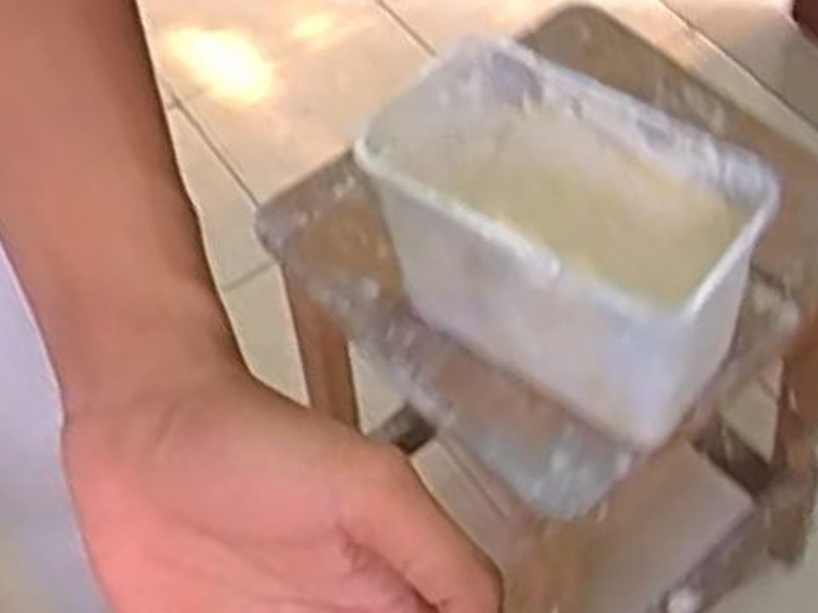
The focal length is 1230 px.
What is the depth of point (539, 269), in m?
0.605
